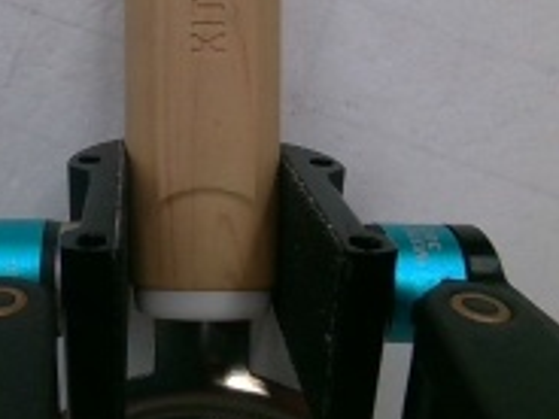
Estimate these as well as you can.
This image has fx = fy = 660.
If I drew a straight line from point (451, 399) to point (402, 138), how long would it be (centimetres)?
That's roughly 5.9 centimetres.

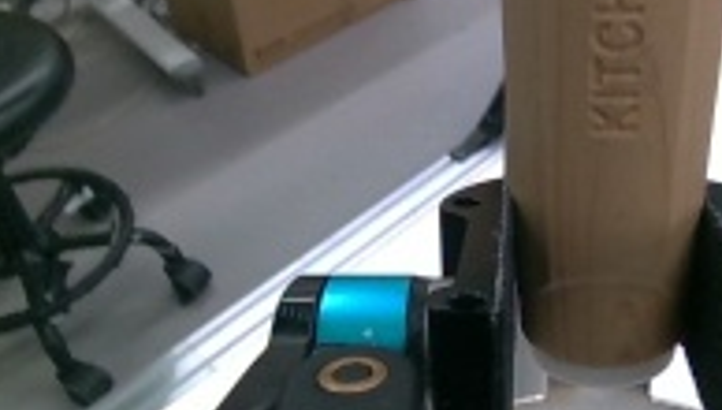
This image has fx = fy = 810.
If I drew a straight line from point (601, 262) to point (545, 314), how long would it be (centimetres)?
That's roughly 1.0 centimetres.

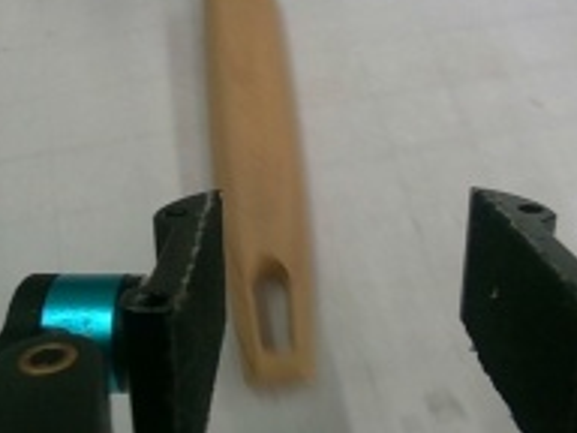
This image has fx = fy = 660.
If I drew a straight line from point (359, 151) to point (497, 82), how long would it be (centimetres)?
That's roughly 5.0 centimetres.

